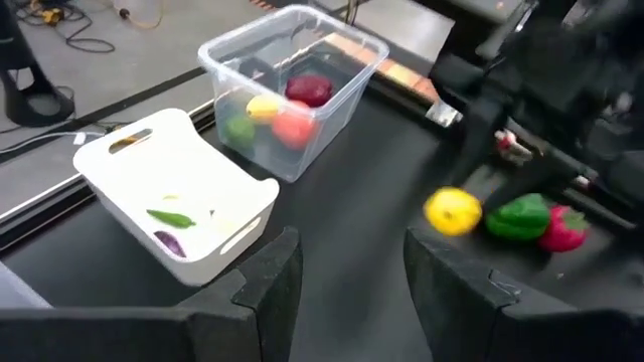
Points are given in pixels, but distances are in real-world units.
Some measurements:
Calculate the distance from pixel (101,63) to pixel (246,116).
82.0 in.
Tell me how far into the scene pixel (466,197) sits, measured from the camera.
10.4 in.
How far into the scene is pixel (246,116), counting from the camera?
17.0 in.
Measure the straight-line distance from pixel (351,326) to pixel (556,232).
13.6 in.
